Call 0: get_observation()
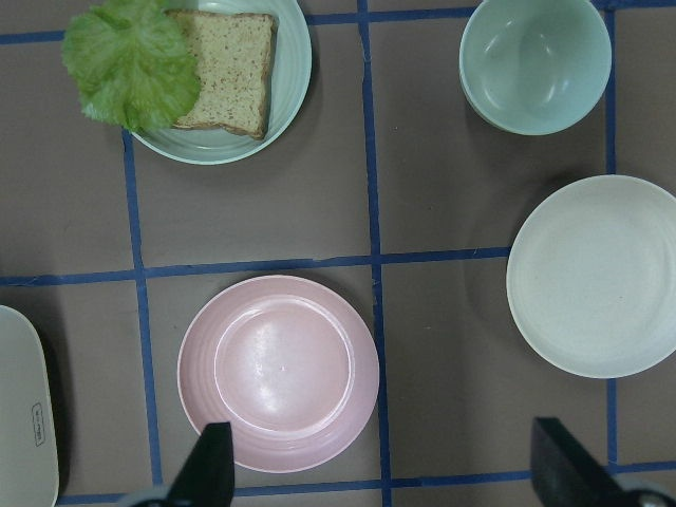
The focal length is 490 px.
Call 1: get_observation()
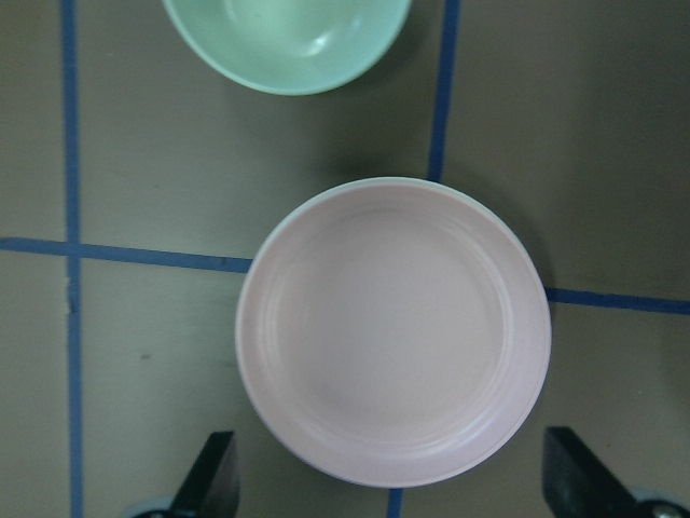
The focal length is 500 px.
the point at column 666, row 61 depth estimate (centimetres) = 32.3
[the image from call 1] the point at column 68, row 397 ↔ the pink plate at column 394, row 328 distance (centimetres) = 24.6
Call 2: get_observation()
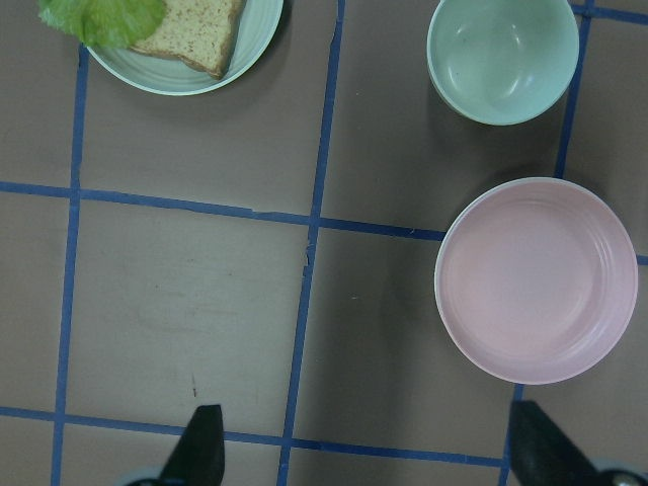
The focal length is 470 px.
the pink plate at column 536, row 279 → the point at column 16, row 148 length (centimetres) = 54.1
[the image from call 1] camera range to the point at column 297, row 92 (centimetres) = 29.8
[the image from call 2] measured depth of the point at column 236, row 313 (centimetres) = 49.8
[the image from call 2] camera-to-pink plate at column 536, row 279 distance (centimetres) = 48.8
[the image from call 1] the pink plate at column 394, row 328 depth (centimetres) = 35.0
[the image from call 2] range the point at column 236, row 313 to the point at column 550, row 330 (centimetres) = 32.8
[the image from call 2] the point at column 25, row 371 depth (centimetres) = 50.3
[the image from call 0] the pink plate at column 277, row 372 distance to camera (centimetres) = 52.7
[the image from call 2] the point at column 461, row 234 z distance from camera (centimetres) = 47.3
